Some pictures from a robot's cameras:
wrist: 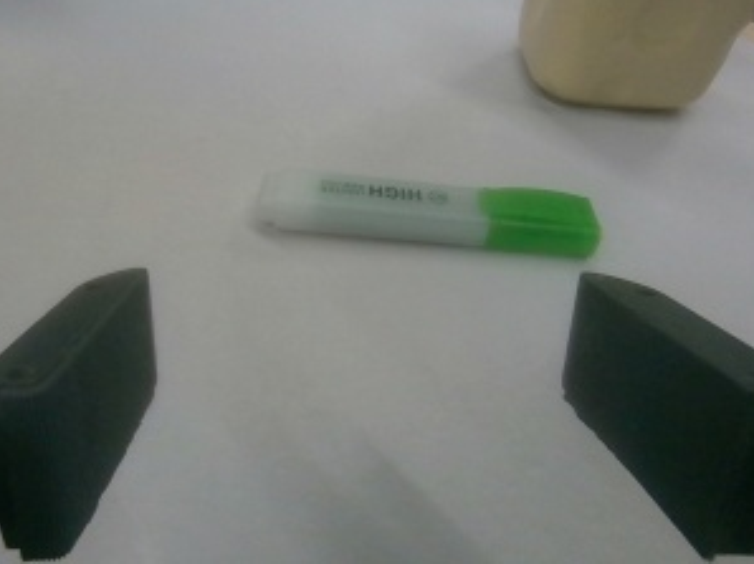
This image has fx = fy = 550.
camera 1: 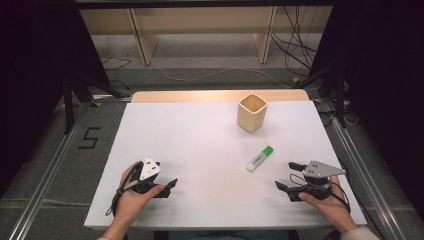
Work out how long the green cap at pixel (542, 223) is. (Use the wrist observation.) I'd put the green cap at pixel (542, 223) at 3.9cm.
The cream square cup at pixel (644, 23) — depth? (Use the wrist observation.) Roughly 23.2cm from the viewpoint.
